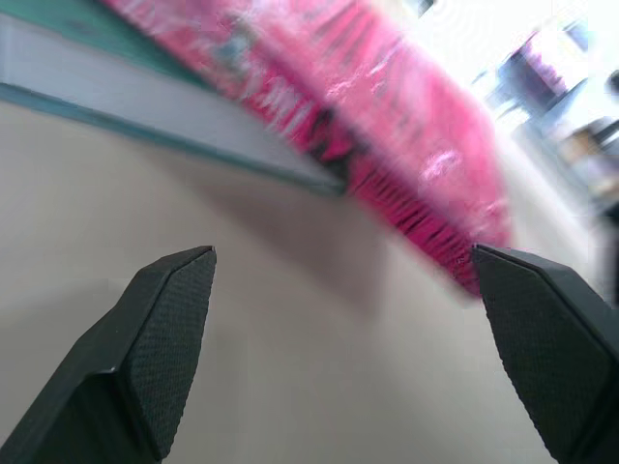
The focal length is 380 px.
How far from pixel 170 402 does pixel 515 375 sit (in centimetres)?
7.0

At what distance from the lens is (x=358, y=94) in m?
0.14

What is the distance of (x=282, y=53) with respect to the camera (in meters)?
0.13

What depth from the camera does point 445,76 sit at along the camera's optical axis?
239mm

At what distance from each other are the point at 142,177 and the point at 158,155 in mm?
13

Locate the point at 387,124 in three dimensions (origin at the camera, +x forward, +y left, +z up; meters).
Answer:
(0.145, -0.030, 0.042)

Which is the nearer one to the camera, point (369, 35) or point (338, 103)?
point (338, 103)

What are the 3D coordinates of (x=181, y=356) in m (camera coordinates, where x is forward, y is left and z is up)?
(0.076, 0.026, -0.025)

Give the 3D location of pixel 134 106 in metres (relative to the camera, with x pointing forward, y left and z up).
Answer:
(0.145, 0.067, 0.049)

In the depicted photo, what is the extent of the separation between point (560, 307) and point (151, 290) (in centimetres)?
7.4

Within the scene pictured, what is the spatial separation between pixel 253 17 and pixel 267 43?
12mm

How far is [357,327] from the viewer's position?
0.16 m

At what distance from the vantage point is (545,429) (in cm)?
7.0

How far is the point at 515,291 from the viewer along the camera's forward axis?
8.1 centimetres

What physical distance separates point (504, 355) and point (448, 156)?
0.337 ft

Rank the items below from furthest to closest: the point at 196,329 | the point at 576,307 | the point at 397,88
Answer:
1. the point at 397,88
2. the point at 196,329
3. the point at 576,307

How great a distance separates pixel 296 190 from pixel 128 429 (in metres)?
0.13

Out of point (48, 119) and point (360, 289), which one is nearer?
point (48, 119)

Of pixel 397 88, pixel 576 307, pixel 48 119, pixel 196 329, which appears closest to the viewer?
pixel 576 307

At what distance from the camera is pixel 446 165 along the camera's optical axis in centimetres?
15.8

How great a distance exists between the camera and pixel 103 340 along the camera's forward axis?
0.06 metres

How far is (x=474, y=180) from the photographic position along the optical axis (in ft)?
0.55
